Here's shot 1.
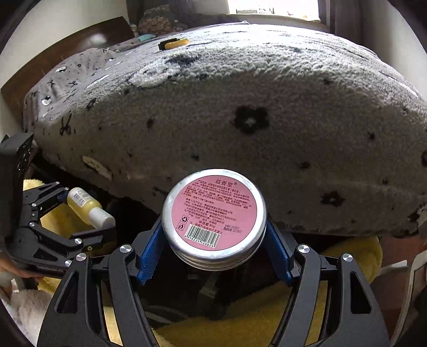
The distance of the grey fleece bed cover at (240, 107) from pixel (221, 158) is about 53 millimeters.
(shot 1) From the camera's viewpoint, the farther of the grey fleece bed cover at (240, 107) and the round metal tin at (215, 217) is the grey fleece bed cover.
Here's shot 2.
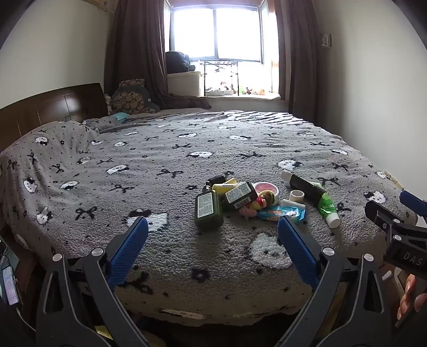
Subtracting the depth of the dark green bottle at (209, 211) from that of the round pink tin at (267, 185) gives 84 millimeters.
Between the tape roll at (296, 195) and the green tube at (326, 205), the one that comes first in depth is the green tube.
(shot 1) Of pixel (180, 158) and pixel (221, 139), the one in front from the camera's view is pixel (221, 139).
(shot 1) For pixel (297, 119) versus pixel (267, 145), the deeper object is pixel (267, 145).
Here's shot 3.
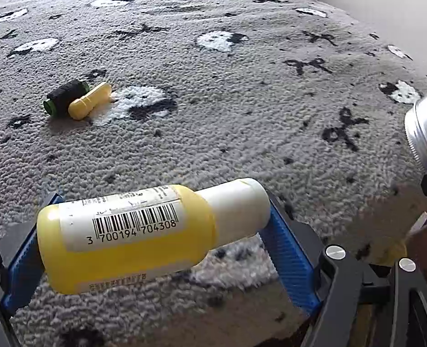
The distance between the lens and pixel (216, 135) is 270 millimeters.
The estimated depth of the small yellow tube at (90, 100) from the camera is 268 millimeters.
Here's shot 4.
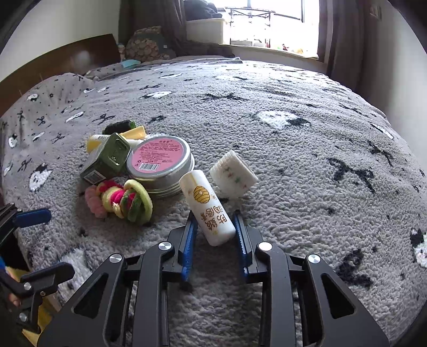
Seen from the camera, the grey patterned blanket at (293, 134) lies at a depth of 210 millimeters.
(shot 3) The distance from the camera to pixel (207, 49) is 388 millimeters.
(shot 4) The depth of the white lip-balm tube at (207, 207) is 104 millimeters.
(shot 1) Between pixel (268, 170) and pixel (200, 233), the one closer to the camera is pixel (200, 233).
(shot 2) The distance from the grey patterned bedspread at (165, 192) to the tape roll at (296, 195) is 317 millimeters.
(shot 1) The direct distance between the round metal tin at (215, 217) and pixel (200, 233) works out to 12 millimeters.
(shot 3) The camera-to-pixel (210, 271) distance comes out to 187 millimeters.
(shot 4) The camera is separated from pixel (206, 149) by 190 millimeters.
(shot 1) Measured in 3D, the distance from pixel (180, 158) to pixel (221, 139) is 56 millimeters.
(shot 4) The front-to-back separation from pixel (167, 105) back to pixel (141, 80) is 262 millimeters.
